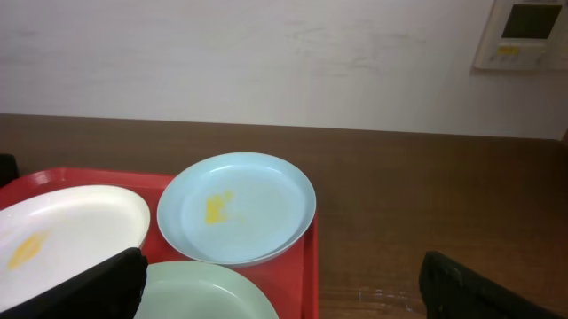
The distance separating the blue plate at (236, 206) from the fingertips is 27.3 centimetres.
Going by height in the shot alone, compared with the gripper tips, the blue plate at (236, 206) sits higher.
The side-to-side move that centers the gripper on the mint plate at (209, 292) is 6.6 centimetres to the left.
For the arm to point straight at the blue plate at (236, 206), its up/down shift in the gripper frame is 13.4 centimetres down.
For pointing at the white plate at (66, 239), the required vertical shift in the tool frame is down.
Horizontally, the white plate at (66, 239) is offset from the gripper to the left.
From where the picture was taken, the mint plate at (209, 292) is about 25.9 centimetres away.
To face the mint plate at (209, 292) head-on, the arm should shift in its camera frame down.
